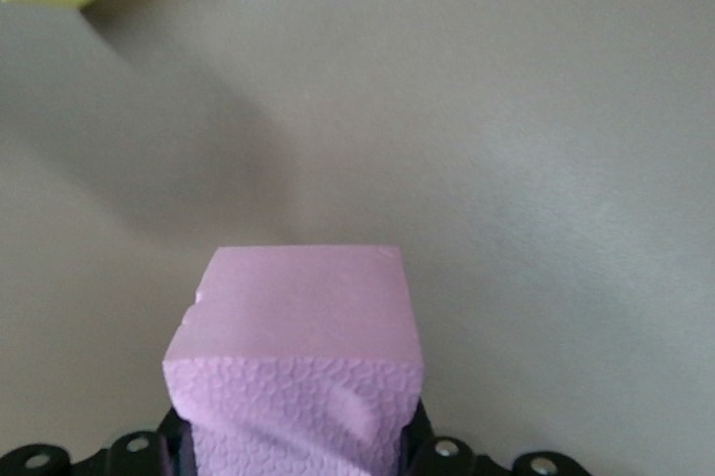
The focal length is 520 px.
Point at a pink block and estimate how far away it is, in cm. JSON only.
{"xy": [294, 358], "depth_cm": 11.7}
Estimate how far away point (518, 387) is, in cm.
30.3
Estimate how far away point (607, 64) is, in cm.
24.5
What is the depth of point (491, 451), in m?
0.318
